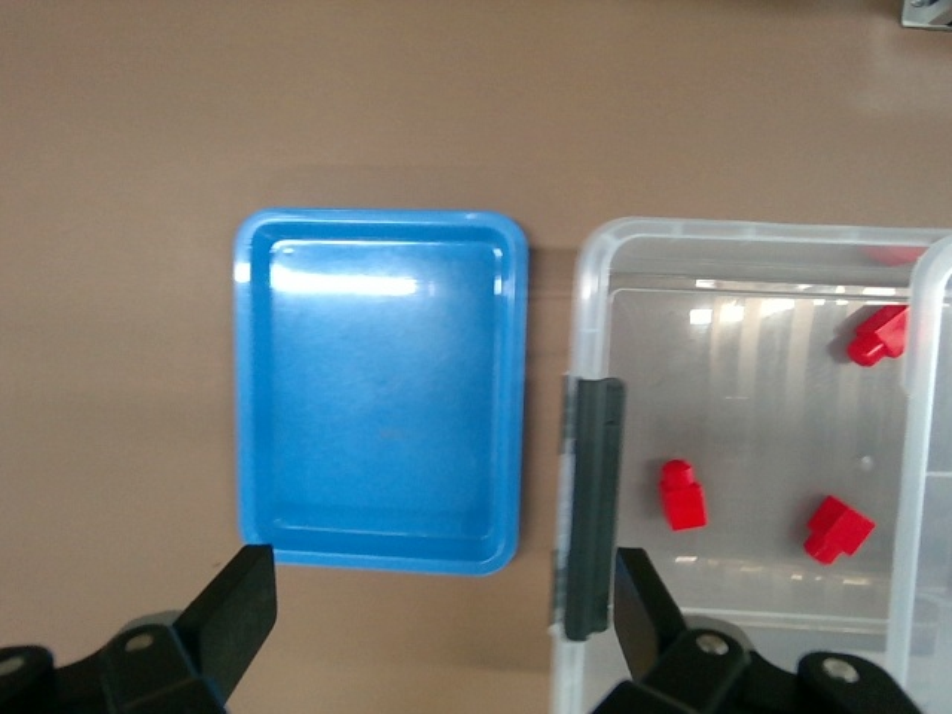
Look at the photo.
Which is narrower in reality: the red block at column 683, row 493 or the empty blue tray at column 384, row 409?
the red block
Moving the black clip so it sits at the empty blue tray at column 384, row 409: farther from the camera, or closer to the camera?
farther
To get to the red block at column 683, row 493 in this view, which way must the empty blue tray at column 384, row 409 slide, left or right?
right
Is the black clip too wide to fit in the gripper, which opens to 0.5 inches?
yes
